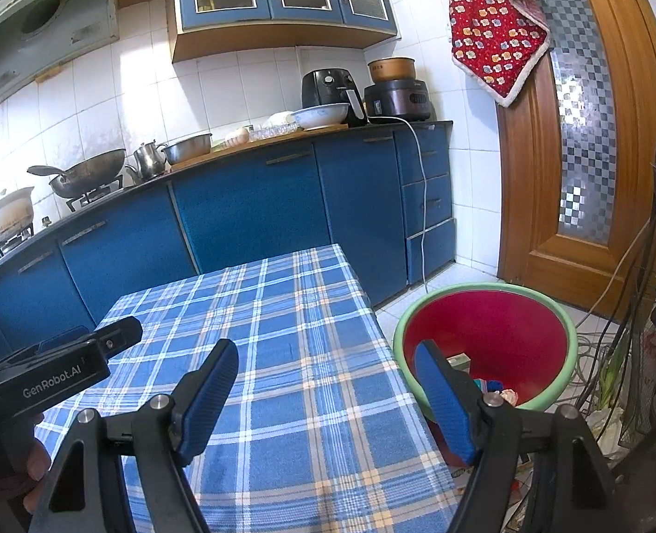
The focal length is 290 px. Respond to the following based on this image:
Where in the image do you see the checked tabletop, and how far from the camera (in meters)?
(286,378), 0.291 meters

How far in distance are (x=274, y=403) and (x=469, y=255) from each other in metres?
1.444

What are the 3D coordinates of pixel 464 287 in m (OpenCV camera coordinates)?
(0.215, 0.033, 0.412)

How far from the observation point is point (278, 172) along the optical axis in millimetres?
837

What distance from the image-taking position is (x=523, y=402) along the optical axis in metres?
0.380

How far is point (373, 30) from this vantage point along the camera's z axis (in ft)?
3.444

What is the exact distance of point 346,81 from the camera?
40.92 inches

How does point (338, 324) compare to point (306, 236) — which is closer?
point (338, 324)

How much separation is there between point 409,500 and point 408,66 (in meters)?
1.431

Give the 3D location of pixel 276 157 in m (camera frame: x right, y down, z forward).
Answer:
(-0.157, -0.334, 0.817)

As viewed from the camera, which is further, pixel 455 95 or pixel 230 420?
pixel 455 95

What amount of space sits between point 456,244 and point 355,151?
33.79 inches

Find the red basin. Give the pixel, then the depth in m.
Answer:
(560, 314), 0.282 m

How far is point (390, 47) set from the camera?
3.979ft

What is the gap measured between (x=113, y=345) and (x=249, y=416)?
0.165m

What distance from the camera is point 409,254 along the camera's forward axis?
1.281 metres

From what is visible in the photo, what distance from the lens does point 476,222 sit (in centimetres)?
131.2

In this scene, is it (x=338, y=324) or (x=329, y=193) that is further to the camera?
(x=329, y=193)

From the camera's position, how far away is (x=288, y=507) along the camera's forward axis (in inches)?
6.26
